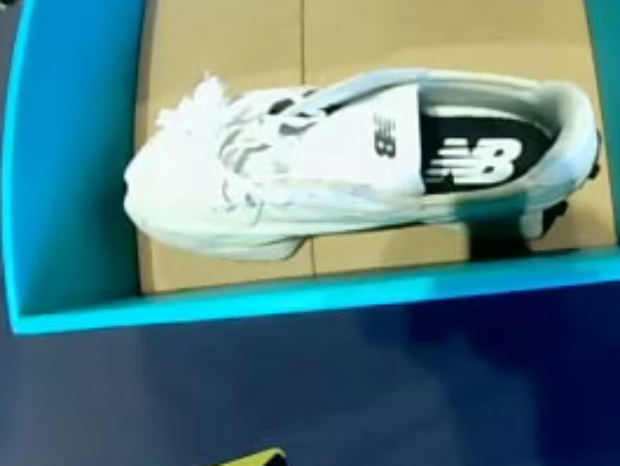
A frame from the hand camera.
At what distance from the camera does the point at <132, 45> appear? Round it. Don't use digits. Fifteen inches
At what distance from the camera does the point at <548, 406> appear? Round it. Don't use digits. Twelve inches
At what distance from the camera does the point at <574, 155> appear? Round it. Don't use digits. Eight inches
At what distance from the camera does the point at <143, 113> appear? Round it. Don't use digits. Fifteen inches
